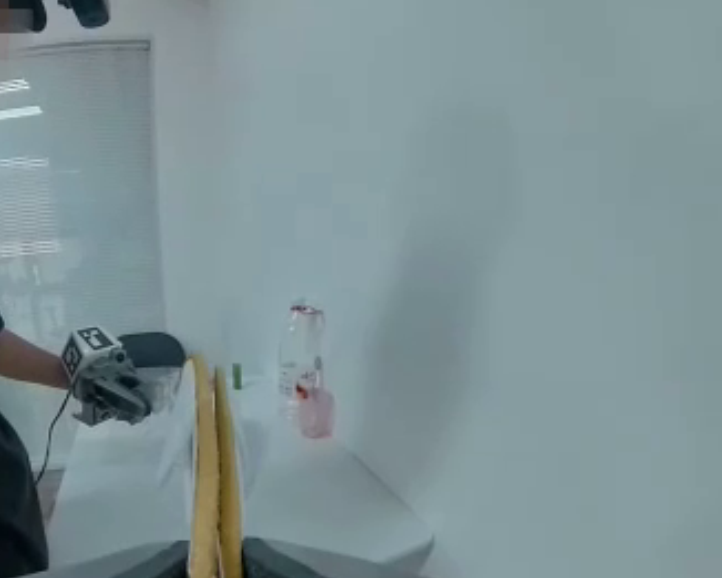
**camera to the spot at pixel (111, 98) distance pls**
The spot at pixel (111, 98) sits about 53.3 inches away.

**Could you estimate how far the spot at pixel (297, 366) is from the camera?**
The spot at pixel (297, 366) sits about 30.3 inches away.

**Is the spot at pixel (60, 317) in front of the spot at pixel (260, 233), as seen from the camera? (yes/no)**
No

